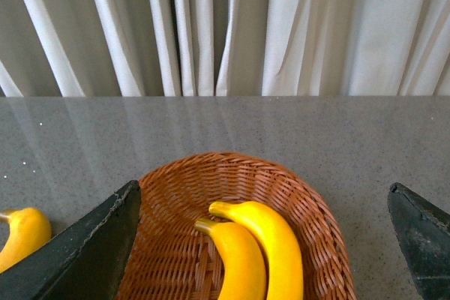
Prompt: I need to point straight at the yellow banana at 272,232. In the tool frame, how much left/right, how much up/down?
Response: 0.025 m right; 0.182 m down

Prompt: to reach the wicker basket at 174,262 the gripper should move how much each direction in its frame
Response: 0.080 m left; 0.223 m down; 0.127 m forward

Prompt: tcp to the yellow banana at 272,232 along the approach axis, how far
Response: 0.135 m

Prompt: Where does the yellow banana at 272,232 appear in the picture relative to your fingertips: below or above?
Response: below

